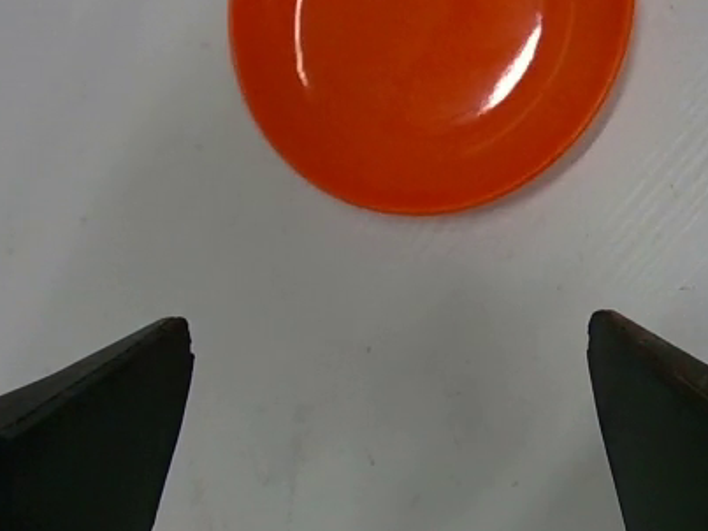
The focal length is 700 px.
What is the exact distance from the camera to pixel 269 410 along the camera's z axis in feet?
0.983

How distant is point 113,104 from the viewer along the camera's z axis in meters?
0.312

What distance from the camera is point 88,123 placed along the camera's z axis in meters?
0.318

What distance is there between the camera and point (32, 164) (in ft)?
1.088

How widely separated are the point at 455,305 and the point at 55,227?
0.191 metres

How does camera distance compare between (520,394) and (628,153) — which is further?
(520,394)

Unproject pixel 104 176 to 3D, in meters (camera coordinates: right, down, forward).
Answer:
(-0.111, -0.040, 0.318)

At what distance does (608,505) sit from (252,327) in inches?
6.19

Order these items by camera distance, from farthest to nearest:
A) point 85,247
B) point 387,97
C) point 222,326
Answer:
point 85,247
point 222,326
point 387,97

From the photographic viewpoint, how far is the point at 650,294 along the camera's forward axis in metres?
0.239

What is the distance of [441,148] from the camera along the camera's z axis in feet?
0.826

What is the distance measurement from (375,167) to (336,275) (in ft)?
0.156

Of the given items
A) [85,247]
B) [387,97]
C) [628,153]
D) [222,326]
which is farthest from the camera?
[85,247]

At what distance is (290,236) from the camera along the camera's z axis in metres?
0.287

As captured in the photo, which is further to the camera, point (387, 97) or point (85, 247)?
point (85, 247)

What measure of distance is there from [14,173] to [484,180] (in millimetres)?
224

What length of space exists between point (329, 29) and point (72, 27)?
128 millimetres

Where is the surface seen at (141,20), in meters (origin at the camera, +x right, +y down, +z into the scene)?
(-0.091, -0.106, 0.303)

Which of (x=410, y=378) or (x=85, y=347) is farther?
(x=85, y=347)

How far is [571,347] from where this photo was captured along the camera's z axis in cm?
25.1

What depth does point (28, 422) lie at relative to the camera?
0.093m

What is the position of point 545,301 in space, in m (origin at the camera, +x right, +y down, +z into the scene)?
(0.071, 0.013, 0.253)

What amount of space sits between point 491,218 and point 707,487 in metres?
0.177
